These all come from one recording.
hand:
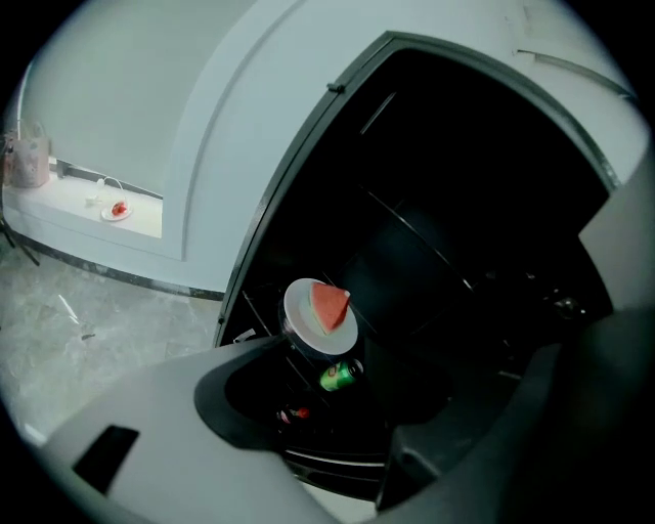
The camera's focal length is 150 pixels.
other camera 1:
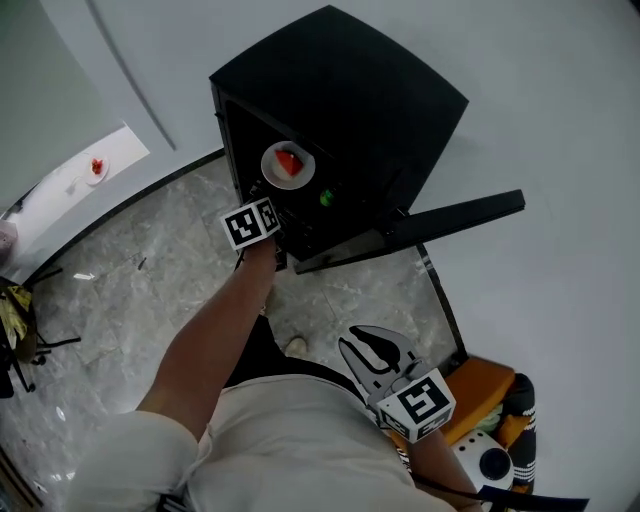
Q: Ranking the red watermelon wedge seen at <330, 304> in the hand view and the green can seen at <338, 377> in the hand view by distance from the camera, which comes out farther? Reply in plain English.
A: My answer is the green can.
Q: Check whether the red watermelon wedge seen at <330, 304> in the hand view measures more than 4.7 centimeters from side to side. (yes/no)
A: yes
